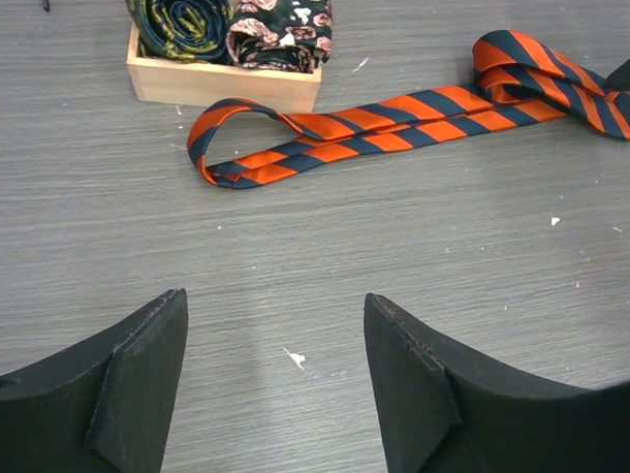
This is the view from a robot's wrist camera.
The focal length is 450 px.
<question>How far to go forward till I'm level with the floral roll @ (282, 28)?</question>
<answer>27.3 centimeters</answer>
